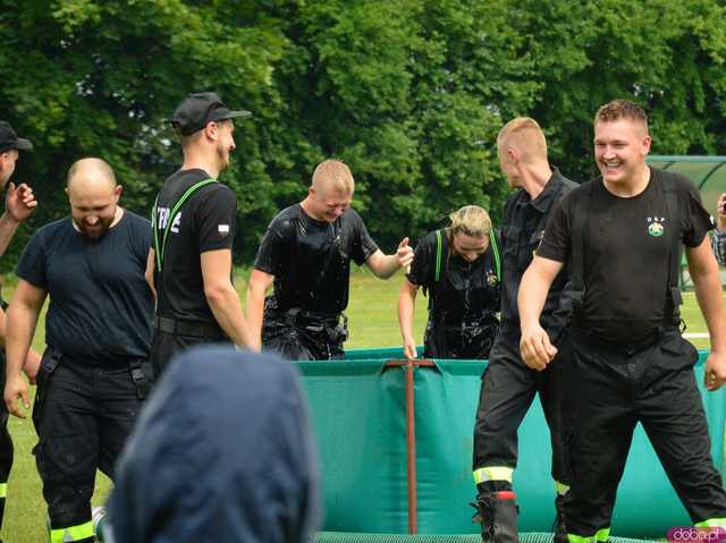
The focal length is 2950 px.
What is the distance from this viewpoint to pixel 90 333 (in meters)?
13.4

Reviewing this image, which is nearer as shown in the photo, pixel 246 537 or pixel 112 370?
pixel 246 537

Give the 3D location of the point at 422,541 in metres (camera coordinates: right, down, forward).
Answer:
(0.31, 1.40, 15.32)

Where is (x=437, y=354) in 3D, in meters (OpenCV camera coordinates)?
(0.45, 0.51, 18.06)

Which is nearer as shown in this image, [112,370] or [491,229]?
[112,370]

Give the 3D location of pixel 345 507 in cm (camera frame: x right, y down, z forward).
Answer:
(-9, 127, 1585)

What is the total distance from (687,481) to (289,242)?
5.63m

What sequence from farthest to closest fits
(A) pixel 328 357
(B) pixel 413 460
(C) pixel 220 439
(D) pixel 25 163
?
(D) pixel 25 163
(A) pixel 328 357
(B) pixel 413 460
(C) pixel 220 439

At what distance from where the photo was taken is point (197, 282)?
1287 cm

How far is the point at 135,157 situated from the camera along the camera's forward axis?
75.7 meters

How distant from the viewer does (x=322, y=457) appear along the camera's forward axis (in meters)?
16.1

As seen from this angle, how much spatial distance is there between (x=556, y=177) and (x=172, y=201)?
2580 mm

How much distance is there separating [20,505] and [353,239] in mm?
2650

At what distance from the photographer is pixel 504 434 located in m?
13.9

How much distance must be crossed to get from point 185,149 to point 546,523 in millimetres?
3732

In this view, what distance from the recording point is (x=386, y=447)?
15625 mm

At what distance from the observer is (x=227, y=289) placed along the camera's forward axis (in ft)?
40.8

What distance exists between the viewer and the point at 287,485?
5008mm

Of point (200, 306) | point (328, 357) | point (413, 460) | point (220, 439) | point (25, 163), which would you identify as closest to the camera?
point (220, 439)

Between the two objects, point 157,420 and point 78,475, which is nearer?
point 157,420

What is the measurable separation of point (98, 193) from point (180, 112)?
22.4 inches

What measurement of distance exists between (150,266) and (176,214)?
67 centimetres

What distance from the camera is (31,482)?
2019 cm
